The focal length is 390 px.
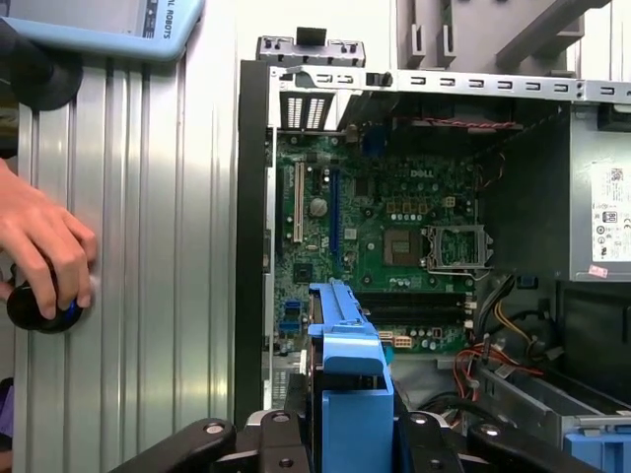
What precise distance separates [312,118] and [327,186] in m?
0.08

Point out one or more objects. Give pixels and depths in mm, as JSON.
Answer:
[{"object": "round black knob", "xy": [22, 307], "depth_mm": 379}, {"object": "table", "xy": [147, 246], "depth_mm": 438}]

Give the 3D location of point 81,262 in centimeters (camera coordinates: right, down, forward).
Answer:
(-23.8, 2.1, 39.3)

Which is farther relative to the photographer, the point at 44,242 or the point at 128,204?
the point at 128,204

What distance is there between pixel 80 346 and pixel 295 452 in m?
0.43

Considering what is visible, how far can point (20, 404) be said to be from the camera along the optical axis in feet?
1.39

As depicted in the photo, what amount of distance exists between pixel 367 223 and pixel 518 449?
35.1 centimetres

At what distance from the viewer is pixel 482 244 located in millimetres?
421

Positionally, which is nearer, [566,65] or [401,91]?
[401,91]

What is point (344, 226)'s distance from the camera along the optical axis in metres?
0.44

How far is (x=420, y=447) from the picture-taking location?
0.300 feet

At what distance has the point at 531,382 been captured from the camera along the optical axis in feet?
1.31

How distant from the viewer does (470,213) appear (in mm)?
444

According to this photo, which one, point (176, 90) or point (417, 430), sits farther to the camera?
point (176, 90)

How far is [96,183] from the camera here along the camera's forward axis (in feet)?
1.43

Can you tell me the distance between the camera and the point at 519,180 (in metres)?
0.38

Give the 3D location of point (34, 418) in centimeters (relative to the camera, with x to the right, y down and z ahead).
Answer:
(-31.0, 19.4, 42.5)

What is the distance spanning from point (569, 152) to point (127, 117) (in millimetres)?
442
